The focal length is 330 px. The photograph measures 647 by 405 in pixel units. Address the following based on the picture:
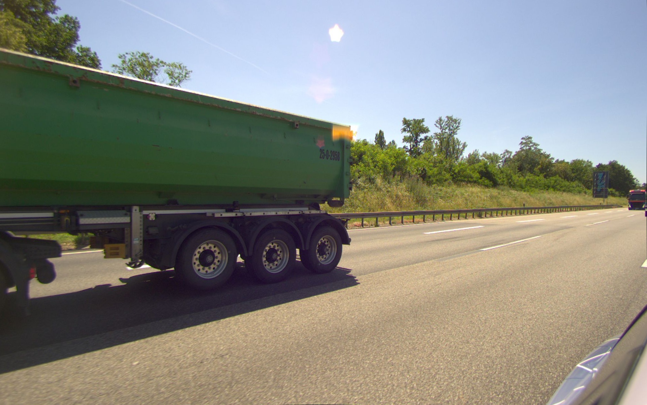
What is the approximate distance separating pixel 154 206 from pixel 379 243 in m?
7.90

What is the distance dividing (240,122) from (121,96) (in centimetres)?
181

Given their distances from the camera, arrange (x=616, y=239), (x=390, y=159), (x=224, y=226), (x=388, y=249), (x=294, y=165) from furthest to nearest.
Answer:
1. (x=390, y=159)
2. (x=616, y=239)
3. (x=388, y=249)
4. (x=294, y=165)
5. (x=224, y=226)

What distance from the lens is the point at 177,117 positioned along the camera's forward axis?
5.06 metres

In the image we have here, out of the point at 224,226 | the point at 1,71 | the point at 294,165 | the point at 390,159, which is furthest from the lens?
the point at 390,159

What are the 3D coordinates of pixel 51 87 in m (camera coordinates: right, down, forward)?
(-3.28, -1.30, 4.09)

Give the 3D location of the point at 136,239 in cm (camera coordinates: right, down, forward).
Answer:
(-339, 73, 620)

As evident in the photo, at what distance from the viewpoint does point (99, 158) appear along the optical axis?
4454 millimetres

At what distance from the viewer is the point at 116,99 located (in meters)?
4.57

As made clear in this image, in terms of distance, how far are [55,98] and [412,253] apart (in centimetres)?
828

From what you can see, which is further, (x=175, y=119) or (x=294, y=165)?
(x=294, y=165)

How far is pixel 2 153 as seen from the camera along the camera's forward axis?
3.84m

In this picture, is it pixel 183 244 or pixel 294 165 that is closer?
pixel 183 244

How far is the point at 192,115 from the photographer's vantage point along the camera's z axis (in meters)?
5.25

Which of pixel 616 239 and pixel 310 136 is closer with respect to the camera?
pixel 310 136

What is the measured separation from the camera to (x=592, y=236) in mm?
13189

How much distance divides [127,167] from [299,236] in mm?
3287

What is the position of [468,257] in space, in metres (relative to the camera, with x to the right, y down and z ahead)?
(3.90, 1.48, 8.72)

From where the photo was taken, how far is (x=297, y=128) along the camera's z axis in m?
6.68

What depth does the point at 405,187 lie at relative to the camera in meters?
28.5

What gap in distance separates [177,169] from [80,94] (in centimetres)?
149

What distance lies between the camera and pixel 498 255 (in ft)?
29.3

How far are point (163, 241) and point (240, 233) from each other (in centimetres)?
186
